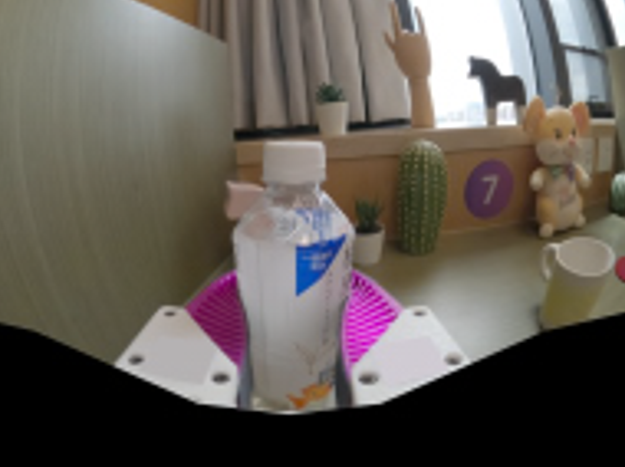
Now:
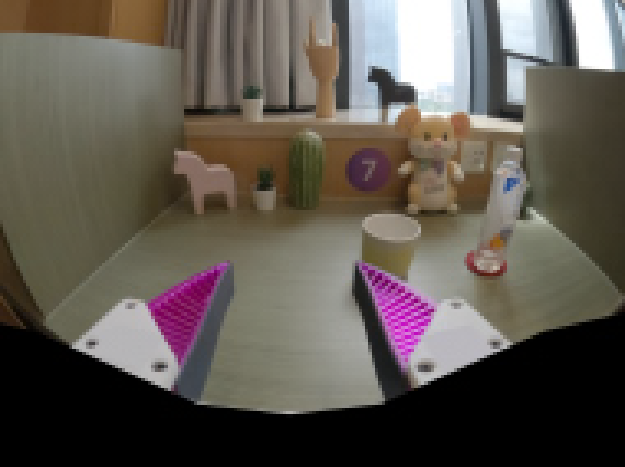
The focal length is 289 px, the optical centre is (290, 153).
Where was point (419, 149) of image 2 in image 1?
[551, 152]
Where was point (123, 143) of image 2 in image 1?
[142, 169]
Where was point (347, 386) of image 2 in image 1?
out of view
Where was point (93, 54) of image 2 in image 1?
[90, 10]
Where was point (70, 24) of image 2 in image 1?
hidden
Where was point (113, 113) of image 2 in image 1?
[123, 116]
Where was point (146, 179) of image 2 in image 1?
[185, 228]
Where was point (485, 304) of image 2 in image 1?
out of view
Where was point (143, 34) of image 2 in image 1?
hidden
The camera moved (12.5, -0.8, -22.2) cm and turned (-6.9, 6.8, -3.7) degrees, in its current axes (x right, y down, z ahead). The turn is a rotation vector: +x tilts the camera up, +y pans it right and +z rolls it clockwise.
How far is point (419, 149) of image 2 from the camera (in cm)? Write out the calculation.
Match in image 1: (551, 152)
Lens distortion: too large to triangulate
Depth ≈ 61.9 cm
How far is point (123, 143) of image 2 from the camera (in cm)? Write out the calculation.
Match in image 1: (142, 169)
Lens distortion: too large to triangulate
Depth ≈ 49.9 cm
